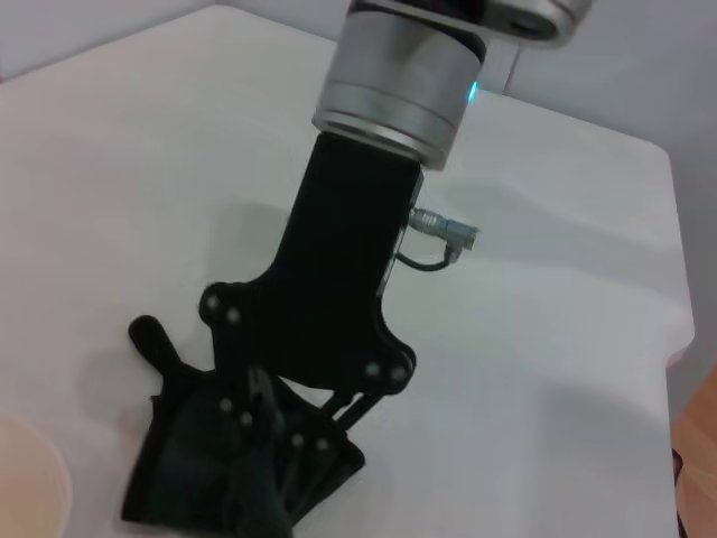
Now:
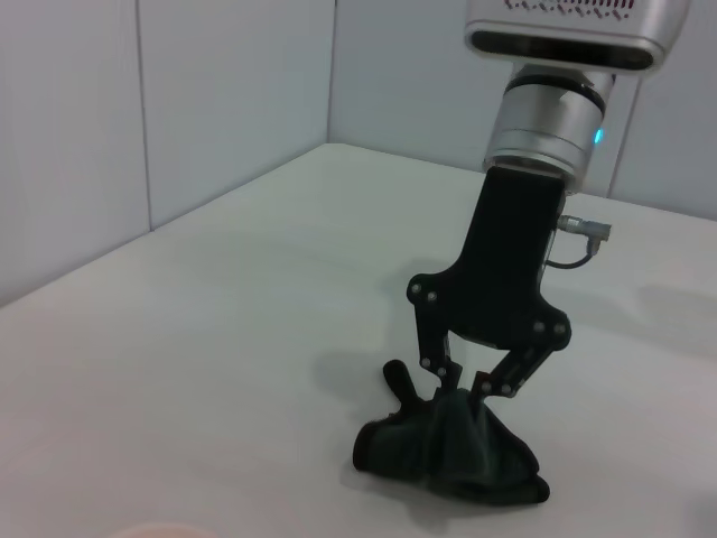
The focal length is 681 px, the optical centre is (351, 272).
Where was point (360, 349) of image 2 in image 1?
[232, 230]
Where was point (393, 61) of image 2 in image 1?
out of view
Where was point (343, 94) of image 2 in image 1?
out of view
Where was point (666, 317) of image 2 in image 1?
[543, 217]
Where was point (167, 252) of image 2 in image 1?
[17, 108]
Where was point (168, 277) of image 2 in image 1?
[16, 136]
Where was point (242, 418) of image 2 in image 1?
[91, 296]
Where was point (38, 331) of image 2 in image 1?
out of view
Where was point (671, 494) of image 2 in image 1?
[526, 385]
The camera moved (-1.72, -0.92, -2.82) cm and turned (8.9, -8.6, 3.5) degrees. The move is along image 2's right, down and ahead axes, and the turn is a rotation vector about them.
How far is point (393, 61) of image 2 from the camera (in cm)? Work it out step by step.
Match in image 1: out of view, so can't triangulate
Estimated depth ≈ 90.1 cm
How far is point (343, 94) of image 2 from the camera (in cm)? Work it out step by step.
Match in image 1: out of view, so can't triangulate
Estimated depth ≈ 94.5 cm
